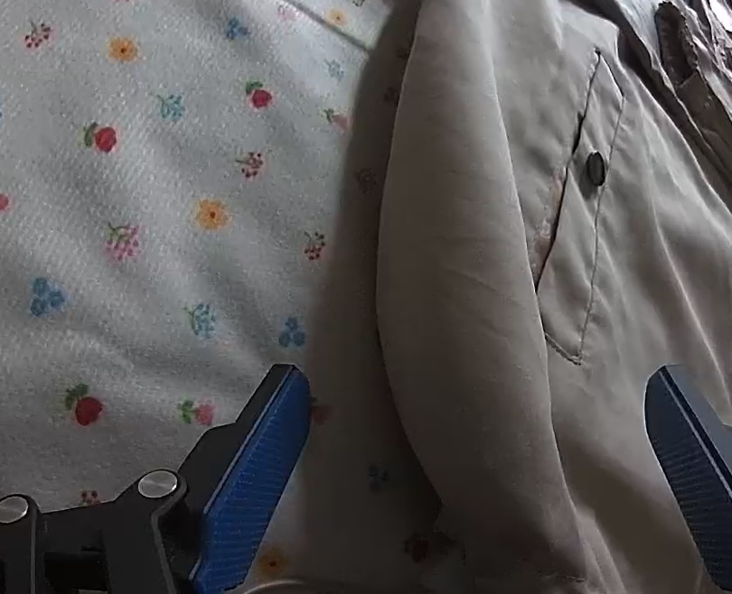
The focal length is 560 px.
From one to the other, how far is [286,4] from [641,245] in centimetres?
17.1

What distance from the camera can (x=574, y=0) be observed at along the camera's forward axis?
270mm

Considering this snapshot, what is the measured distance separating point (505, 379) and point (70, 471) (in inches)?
3.60

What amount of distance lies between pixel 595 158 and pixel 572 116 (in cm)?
2.0

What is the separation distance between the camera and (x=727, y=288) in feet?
0.882

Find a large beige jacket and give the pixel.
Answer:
(660, 157)

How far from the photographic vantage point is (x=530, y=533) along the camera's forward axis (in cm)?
10.5

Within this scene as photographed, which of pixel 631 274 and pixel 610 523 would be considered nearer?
pixel 610 523

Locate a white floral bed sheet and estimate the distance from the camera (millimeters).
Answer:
[45, 31], 100 millimeters

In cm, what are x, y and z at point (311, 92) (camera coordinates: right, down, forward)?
(-1.6, -5.4, 14.3)

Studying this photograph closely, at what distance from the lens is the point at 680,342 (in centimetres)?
22.1

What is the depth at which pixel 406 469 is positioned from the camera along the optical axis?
0.133 metres

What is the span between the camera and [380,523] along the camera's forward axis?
12.5 centimetres

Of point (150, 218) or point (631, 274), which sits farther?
point (631, 274)

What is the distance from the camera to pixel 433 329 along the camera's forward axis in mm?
126

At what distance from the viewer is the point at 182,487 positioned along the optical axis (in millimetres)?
77

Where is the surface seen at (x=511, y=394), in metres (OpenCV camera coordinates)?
(0.031, 0.022, 0.116)

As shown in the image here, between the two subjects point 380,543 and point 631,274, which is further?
point 631,274

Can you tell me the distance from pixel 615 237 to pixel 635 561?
4.98 inches
